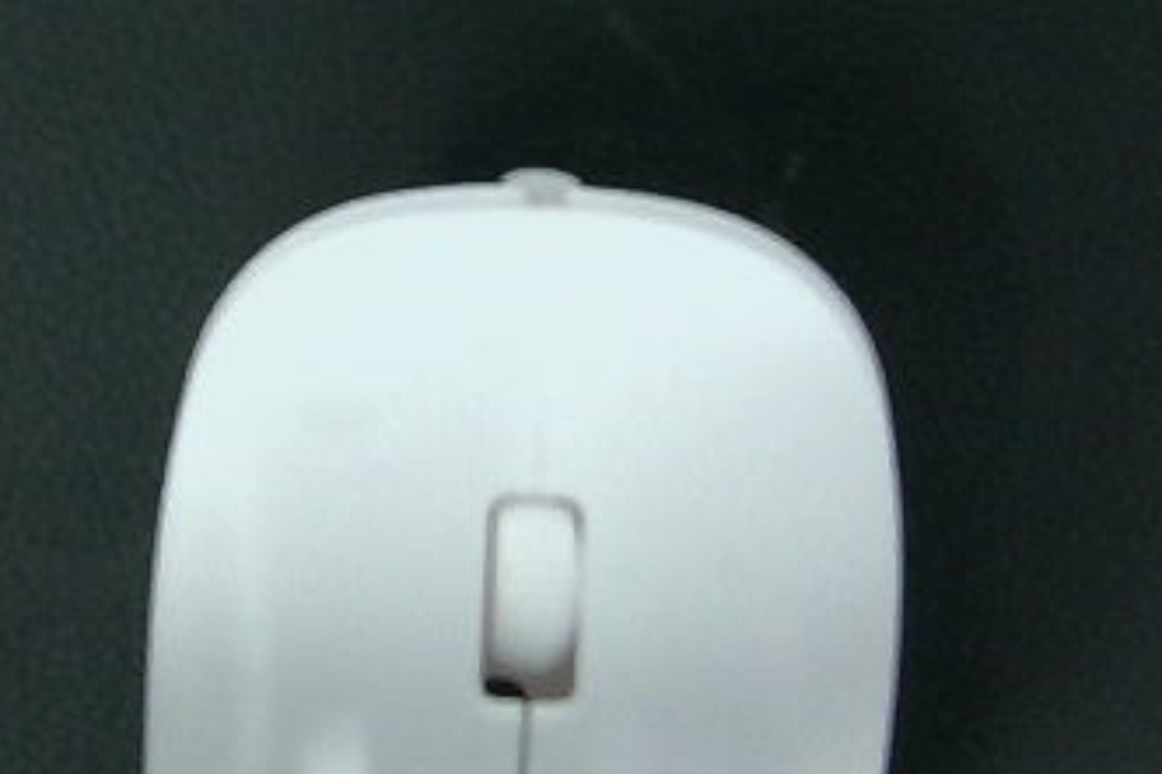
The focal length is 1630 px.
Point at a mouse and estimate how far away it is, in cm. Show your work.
Location: (519, 632)
Endpoints: (148, 646), (897, 646)
Span in pixels = 897 - 148 = 749 px
Actual span ~ 6.3 cm
Distance from the camera = focal length * actual span / span in pixels = 1630 * 6.3 / 749 = 13.7 cm
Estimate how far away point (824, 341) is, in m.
0.14
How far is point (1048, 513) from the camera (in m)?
0.16
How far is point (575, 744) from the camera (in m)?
0.14
